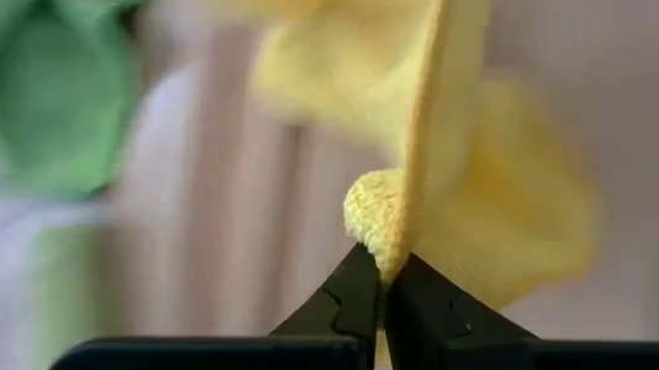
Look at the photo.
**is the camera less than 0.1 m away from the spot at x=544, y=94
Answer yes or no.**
no

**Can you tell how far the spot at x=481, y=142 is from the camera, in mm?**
Around 189 mm.

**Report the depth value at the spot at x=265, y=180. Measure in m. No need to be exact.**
Maybe 0.25 m.

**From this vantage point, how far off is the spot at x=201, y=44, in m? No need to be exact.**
It's roughly 0.27 m from the lens.

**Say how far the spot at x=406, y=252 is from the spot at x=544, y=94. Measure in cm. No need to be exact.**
15 cm or so.

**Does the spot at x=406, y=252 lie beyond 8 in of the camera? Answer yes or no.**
no

